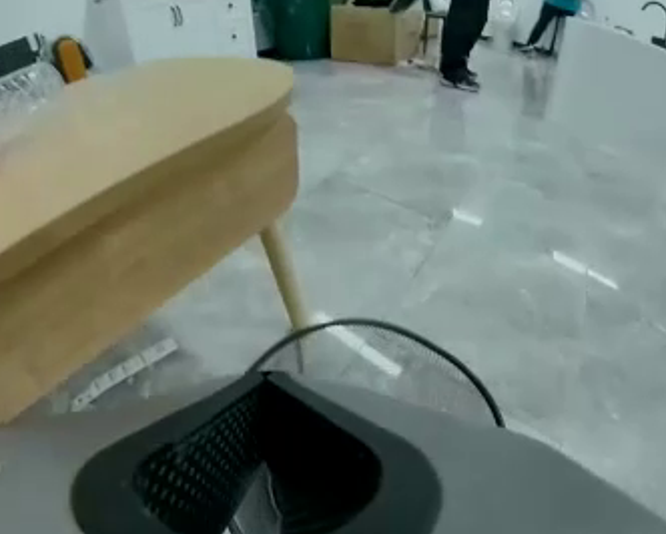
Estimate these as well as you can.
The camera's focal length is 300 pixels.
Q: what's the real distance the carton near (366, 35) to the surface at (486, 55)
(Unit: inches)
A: About 69.5 in apart.
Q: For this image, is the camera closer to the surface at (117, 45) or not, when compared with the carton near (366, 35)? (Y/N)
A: Y
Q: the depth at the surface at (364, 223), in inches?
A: Maybe 31.9 in.
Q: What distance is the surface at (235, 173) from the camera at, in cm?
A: 22.4 cm, roughly.
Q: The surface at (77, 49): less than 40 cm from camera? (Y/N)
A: N
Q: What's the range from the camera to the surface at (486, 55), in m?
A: 2.842 m or so.
